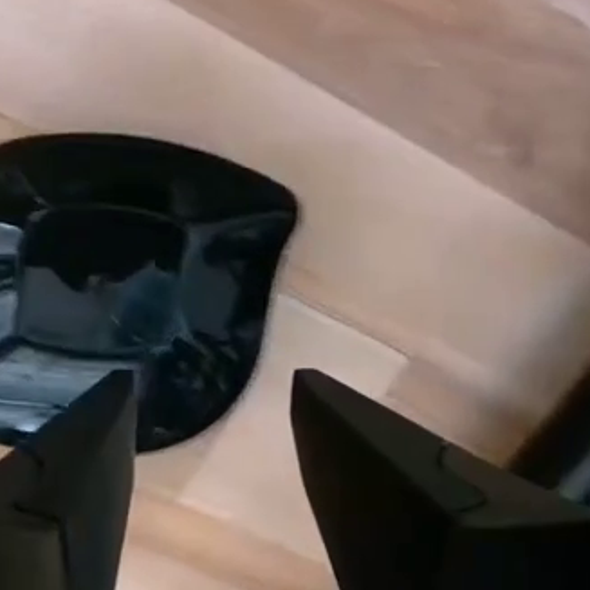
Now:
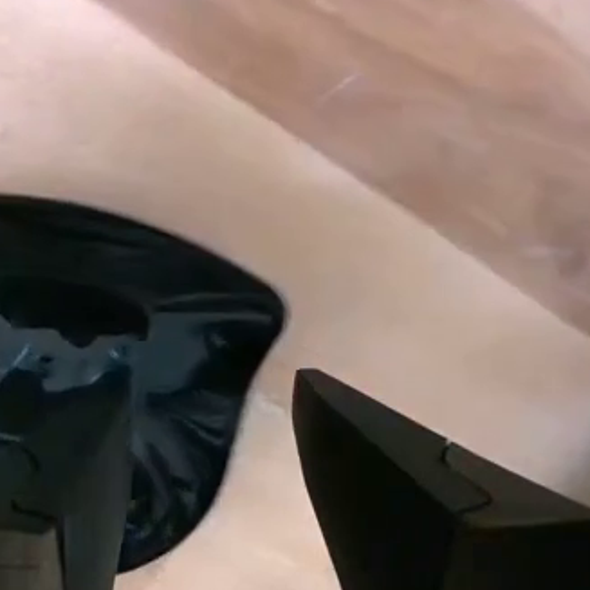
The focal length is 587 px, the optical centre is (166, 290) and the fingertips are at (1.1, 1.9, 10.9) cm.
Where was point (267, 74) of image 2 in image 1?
[266, 22]
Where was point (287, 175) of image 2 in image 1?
[287, 103]
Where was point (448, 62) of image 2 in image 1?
out of view
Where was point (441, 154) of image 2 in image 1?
[406, 75]
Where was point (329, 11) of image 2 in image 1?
out of view
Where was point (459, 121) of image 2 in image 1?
[419, 47]
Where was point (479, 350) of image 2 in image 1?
[456, 240]
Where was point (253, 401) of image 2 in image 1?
[280, 299]
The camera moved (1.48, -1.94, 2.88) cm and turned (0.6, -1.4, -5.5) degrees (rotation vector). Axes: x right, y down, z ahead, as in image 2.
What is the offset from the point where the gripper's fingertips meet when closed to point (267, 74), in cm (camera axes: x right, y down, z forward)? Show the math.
Same point in image 1: (266, 22)
Lens distortion: small
Corrected for the turn = (266, 22) rotated by (-0.6, 1.4, 5.5) degrees = (305, 40)
Disparity in x = 305 − 267 = 38 px
Pixels from centre = 305 − 166 = 139 px
Depth = (focal length × move right − pixels from centre × move ahead) / disparity = (587 × 1.48 − 139 × 2.88) / 38 = (868.76 − 400.32) / 38 = 468.44 / 38 = 12.3 cm
Right of the camera = (x − centre x) × depth / focal length = (267 − 166) × 12.3 / 587 = 2.1 cm
Down from the camera = (y − centre y) × depth / focal length = (74 − 290) × 12.3 / 587 = -4.5 cm
From the fingertips = (right, down, depth) − fingertips = (2.1, -4.5, 12.3) − (1.1, 1.9, 10.9) = (1.0, -6.4, 1.4) cm
Between the fingers? no
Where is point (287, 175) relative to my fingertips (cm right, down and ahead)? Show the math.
Same point in image 1: (287, 103)
Lens distortion: small
Corrected for the turn = (287, 103) rotated by (-0.6, 1.4, 5.5) degrees = (319, 122)
Disparity in y = 122 − 175 = -53 px
Pixels from centre = 122 − 290 = -168 px
Depth = (focal length × move down − pixels from centre × move ahead) / disparity = (587 × (-1.94) − (-168) × 2.88) / (-53) = (-1138.78 − (-483.84)) / (-53) = -654.94 / (-53) = 12.4 cm
Right of the camera = (x − centre x) × depth / focal length = (287 − 166) × 12.4 / 587 = 2.6 cm
Down from the camera = (y − centre y) × depth / focal length = (175 − 290) × 12.4 / 587 = -2.4 cm
From the fingertips = (right, down, depth) − fingertips = (2.6, -2.4, 12.4) − (1.1, 1.9, 10.9) = (1.5, -4.3, 1.5) cm
Between the fingers? no
